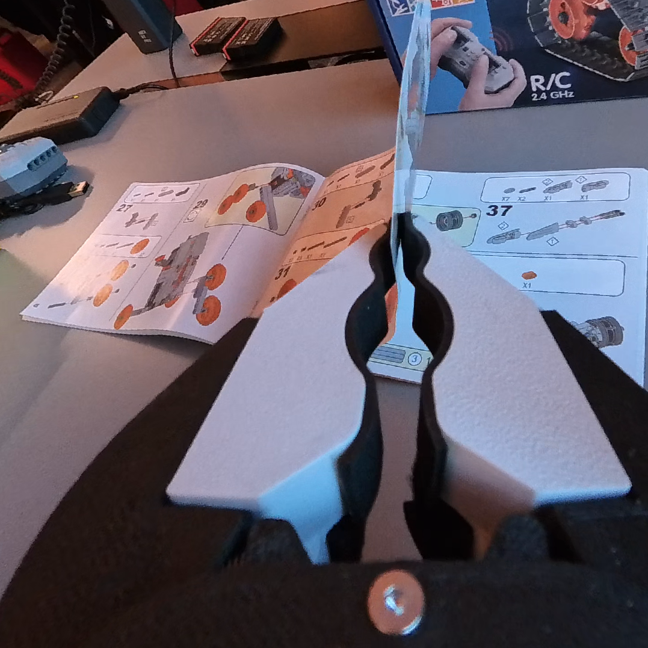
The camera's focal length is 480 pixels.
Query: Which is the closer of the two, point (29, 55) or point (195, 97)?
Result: point (195, 97)
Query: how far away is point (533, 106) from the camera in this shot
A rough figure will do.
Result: 26 cm
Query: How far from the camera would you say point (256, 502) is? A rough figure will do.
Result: 7 cm
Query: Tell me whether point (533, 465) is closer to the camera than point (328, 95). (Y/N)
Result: Y
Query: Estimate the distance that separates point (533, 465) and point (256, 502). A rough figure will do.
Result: 4 cm
